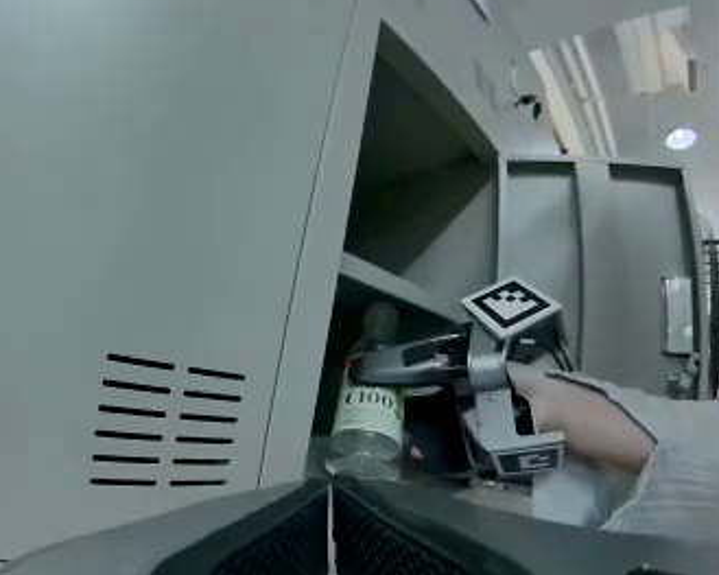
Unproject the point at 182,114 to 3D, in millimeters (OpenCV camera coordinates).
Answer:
(-83, -86, 139)

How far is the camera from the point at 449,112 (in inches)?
14.41

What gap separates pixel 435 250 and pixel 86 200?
441mm

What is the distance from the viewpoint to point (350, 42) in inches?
9.10

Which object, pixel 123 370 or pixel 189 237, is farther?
pixel 189 237

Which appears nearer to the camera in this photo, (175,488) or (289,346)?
(175,488)

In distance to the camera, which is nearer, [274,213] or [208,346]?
[208,346]

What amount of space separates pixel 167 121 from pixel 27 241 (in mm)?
83

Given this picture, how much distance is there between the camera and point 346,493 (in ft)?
0.30

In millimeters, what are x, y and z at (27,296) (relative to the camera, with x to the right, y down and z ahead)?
(-124, 1, 89)

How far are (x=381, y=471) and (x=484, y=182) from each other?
39.7cm

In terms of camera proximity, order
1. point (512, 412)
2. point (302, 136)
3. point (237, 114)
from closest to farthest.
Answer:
point (237, 114)
point (302, 136)
point (512, 412)

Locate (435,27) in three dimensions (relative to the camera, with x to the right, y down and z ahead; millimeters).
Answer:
(97, -309, 343)

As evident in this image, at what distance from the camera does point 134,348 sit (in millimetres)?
118

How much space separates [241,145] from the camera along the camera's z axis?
0.16 m

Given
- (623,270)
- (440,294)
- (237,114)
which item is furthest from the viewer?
(440,294)

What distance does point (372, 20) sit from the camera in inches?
10.02

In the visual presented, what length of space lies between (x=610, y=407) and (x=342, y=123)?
29.1 cm

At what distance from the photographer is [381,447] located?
253mm

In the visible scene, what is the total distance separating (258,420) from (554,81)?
5407 millimetres

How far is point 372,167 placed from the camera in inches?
20.47

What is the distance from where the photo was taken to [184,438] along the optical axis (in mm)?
129

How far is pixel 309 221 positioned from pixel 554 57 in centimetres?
523.3
